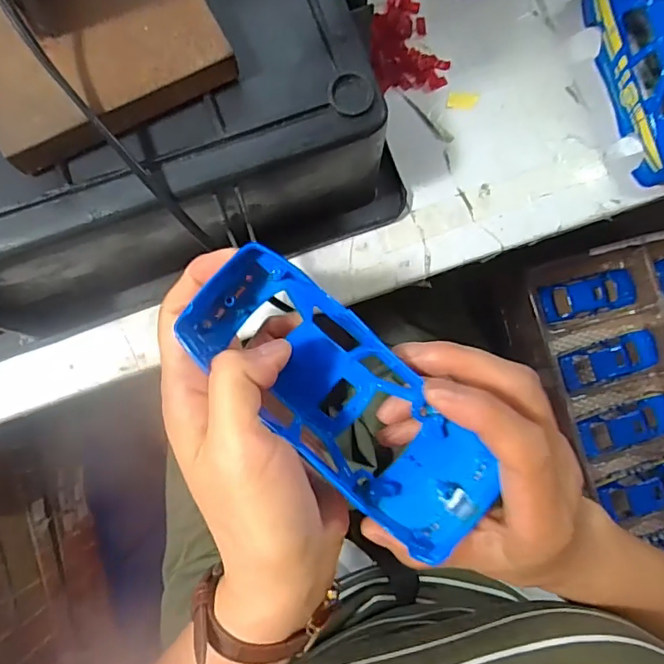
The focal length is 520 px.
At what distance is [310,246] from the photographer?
1.014ft

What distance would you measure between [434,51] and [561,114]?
0.296 ft

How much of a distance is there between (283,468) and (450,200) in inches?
8.47

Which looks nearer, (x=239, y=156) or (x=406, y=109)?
(x=239, y=156)

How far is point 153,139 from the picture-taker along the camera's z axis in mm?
225

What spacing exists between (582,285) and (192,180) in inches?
21.63

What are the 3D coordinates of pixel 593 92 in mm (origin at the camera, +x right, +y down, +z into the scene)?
(166, -151, 337)

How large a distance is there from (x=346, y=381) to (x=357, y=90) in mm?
127

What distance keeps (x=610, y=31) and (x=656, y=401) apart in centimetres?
48.0

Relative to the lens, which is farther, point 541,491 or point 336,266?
point 336,266

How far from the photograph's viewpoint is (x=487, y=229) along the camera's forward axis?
0.322 m

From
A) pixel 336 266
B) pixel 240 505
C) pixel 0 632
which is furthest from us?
pixel 0 632

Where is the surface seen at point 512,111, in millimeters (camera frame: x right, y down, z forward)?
(113, -138, 333)

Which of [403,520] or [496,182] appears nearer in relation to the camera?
[403,520]

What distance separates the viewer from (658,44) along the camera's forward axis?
306 mm

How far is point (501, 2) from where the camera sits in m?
0.339

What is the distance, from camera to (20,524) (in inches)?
21.66

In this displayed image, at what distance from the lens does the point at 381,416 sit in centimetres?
22.8

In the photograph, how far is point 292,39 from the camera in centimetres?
23.4

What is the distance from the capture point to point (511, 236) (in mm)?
321

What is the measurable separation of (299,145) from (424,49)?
0.159m

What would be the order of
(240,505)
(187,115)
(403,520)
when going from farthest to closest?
(187,115)
(403,520)
(240,505)

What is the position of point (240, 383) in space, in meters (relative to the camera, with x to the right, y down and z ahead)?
(-0.031, 0.018, 0.175)
